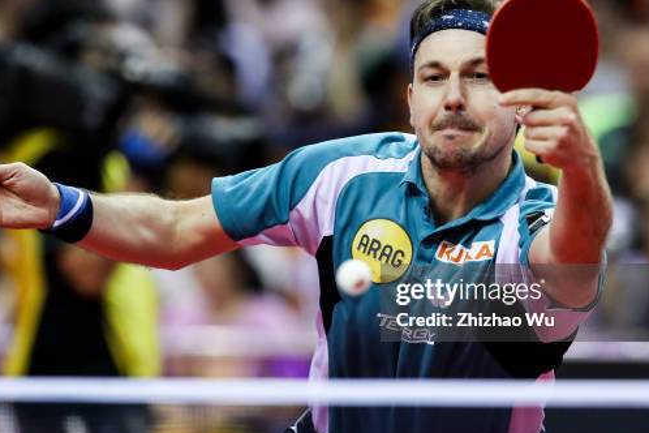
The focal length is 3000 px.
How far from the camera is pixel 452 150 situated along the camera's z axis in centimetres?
775

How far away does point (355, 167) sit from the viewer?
8219 mm

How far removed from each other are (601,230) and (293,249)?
1019 cm

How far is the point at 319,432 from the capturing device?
26.6 feet

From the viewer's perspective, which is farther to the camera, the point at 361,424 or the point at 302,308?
the point at 302,308

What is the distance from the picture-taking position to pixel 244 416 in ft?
28.0

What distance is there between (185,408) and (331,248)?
0.80 m

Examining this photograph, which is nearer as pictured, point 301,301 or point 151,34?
point 301,301

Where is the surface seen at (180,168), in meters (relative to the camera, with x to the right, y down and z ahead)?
(-0.80, -0.26, 16.68)

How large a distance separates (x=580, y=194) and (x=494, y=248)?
3.29ft

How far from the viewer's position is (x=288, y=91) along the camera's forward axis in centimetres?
2003

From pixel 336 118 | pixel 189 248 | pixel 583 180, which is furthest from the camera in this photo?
pixel 336 118

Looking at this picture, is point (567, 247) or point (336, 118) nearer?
point (567, 247)

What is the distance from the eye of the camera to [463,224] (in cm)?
789

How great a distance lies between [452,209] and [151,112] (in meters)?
9.04

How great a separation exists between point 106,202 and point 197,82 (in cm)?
1064

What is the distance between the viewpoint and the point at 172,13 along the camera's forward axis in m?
21.7

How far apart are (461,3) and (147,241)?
3.62ft

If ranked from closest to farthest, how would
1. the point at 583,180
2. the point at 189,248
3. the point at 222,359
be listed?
1. the point at 583,180
2. the point at 189,248
3. the point at 222,359

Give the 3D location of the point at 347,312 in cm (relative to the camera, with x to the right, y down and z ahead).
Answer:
(6, 25, 789)

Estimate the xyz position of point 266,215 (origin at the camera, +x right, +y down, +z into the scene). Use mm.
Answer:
(-159, -2, 8226)

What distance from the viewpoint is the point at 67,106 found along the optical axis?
14290 millimetres

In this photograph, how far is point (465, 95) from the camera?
764 cm
